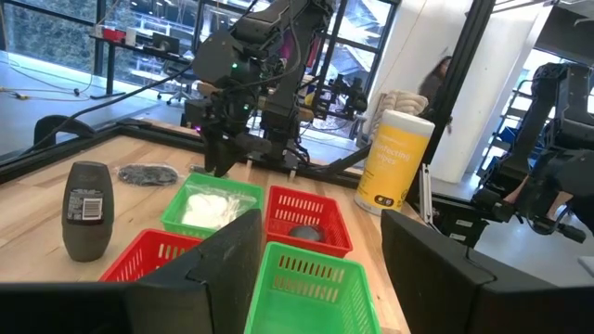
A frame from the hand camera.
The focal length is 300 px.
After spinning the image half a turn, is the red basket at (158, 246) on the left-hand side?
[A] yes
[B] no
[B] no

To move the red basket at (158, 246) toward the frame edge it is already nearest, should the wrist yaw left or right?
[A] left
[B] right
[B] right

